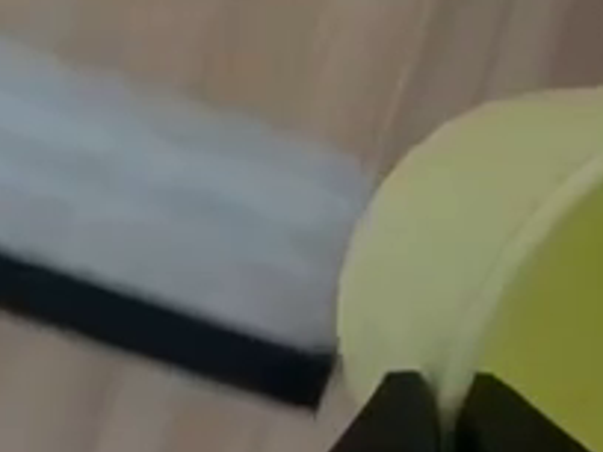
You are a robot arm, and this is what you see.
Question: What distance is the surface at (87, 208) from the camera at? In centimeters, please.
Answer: 20.2 centimeters

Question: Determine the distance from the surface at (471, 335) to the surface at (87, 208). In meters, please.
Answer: 0.125 meters

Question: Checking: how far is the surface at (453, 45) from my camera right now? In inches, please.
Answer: 13.9 inches

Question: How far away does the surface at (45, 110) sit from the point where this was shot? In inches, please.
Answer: 8.1 inches

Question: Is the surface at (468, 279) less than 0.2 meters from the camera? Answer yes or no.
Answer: Yes

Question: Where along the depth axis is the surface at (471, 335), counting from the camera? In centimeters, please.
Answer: 9.4 centimeters

